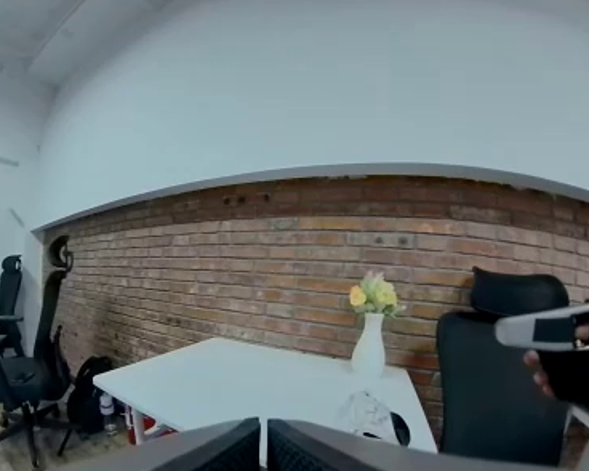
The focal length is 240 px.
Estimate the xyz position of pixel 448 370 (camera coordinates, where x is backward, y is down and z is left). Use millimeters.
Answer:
(-573, 357, -461)

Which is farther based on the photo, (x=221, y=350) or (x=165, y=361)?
(x=221, y=350)

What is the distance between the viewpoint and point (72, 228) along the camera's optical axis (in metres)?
1.554

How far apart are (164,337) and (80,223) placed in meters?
1.271

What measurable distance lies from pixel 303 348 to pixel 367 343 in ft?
0.961

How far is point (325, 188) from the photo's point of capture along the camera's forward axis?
971mm

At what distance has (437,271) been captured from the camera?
79.8cm

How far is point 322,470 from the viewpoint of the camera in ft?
0.177

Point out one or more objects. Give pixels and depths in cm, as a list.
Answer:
- white vase (372, 346): 66.7 cm

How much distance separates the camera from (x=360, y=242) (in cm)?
89.3

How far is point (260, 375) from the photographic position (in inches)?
24.12

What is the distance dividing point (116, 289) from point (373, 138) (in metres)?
1.576

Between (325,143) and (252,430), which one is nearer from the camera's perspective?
(252,430)

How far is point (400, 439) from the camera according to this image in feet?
0.922

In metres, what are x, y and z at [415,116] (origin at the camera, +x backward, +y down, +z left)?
(-0.783, -0.409, -0.401)

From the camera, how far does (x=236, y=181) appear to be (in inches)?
39.83

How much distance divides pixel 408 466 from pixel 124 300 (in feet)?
5.275

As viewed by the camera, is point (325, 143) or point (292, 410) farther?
point (325, 143)
